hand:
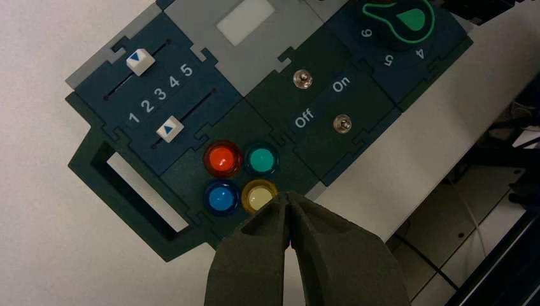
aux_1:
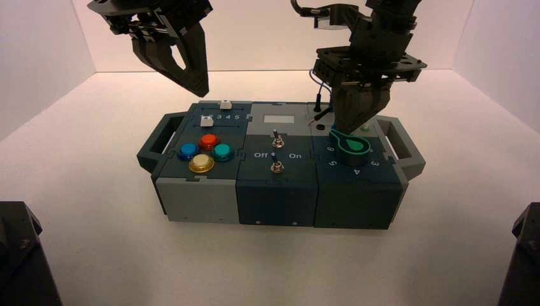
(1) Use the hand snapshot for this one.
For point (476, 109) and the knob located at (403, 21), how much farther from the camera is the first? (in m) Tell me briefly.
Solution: Point (476, 109) is 0.118 meters farther back.
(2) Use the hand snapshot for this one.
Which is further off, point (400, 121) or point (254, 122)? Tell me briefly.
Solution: Point (400, 121), it's more distant.
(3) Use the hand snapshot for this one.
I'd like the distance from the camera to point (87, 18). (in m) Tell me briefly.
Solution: It's 0.309 meters away.
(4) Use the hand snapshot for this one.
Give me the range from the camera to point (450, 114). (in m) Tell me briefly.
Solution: Depth: 0.345 meters.
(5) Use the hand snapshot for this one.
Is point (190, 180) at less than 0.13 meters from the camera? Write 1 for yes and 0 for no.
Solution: 0
